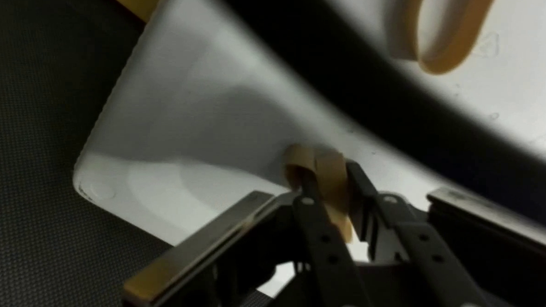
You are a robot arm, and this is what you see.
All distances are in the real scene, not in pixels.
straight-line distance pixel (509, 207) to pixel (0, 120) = 0.287m
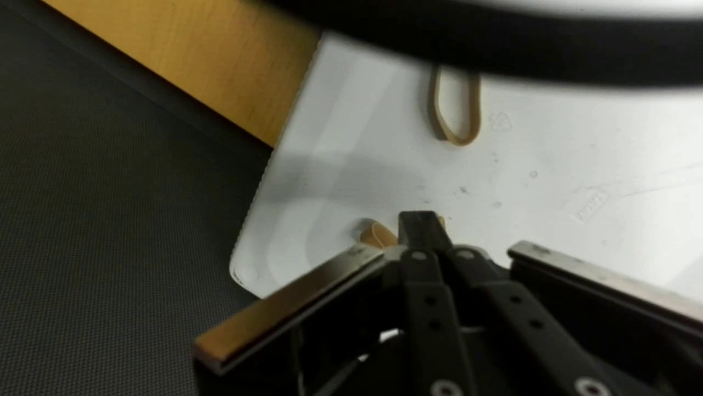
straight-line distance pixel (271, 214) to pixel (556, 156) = 0.174m
